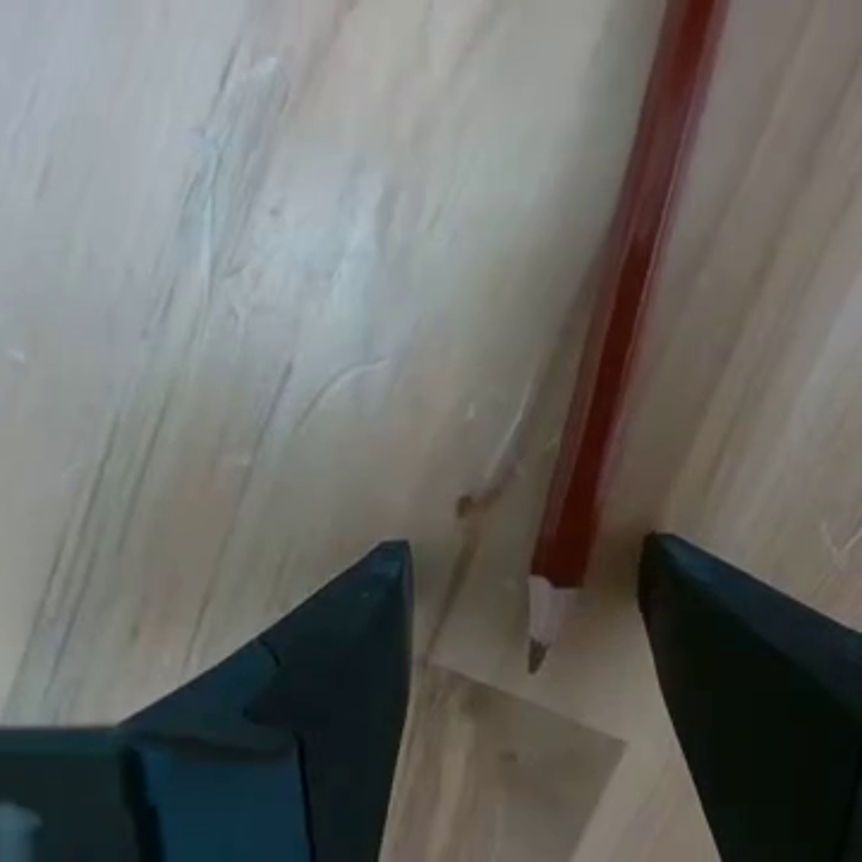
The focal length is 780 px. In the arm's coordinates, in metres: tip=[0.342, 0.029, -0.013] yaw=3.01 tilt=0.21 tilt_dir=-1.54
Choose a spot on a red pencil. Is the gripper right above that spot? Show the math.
Red pencil: pixel (623, 274)
Where the gripper would land: (524, 576)
Gap right in the picture ≈ 0.012 m
Gap up in the picture ≈ 0.041 m
Picture right, in the arm's axes = (cos(yaw), sin(yaw)) = (cos(3.01), sin(3.01)) = (-0.991, 0.131)
Picture up, in the arm's axes = (-sin(yaw), cos(yaw)) = (-0.131, -0.991)
Move = gap right × picture right + gap up × picture up = 0.012 × (-0.991, 0.131) + 0.041 × (-0.131, -0.991) = (-0.017, -0.039) m
Target = tip + move = (0.342, 0.029) + (-0.017, -0.039) = (0.325, -0.010) m
Distance to move = √((-0.017)² + (-0.039)²) = 0.043 m
Lined up (within 0.02 m)? 0.043 ≥ 0.02, so no
